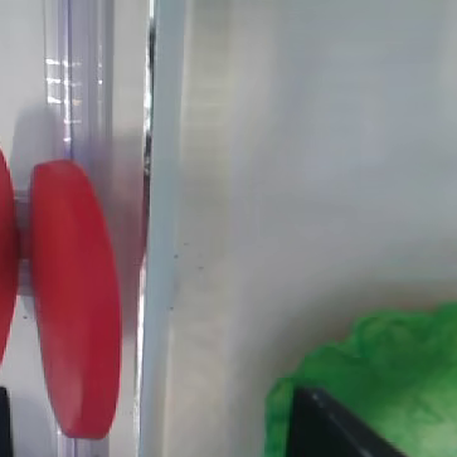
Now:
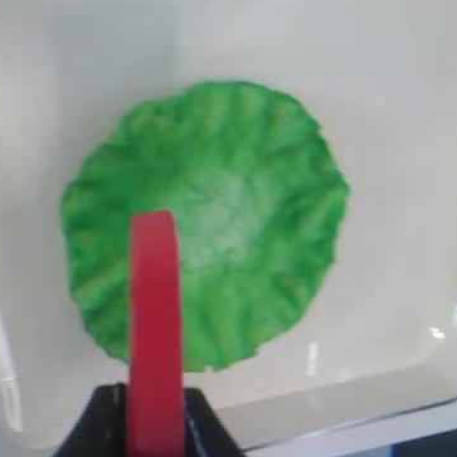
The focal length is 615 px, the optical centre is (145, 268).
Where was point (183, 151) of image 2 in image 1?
[420, 367]
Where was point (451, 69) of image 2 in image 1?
out of view
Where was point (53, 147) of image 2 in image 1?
[272, 322]
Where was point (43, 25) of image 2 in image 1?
[291, 205]
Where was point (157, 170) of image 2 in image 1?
[385, 381]
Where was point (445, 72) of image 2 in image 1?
out of view
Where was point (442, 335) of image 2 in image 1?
out of view
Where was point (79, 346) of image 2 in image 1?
out of view
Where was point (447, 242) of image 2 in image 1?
out of view
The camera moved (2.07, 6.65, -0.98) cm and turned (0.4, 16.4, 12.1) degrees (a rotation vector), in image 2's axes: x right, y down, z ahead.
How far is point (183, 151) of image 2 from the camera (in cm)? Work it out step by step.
Same point in image 1: (420, 367)
Lens distortion: small
Without the rotation = (420, 367) rotated by (-0.4, -16.4, -12.1) degrees = (243, 326)
Shift in y = 326 − 151 = 175 px
Pixels from centre = 326 − 268 = 58 px
Depth = (focal length × move down − pixels from centre × move ahead) / shift = (615 × 6.65 − 58 × (-0.98)) / 175 = (4089.75 − (-56.84)) / 175 = 4146.59 / 175 = 23.7 cm
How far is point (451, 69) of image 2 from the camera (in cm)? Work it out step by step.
Same point in image 1: out of view, so can't triangulate
Estimated depth ≈ 27.8 cm
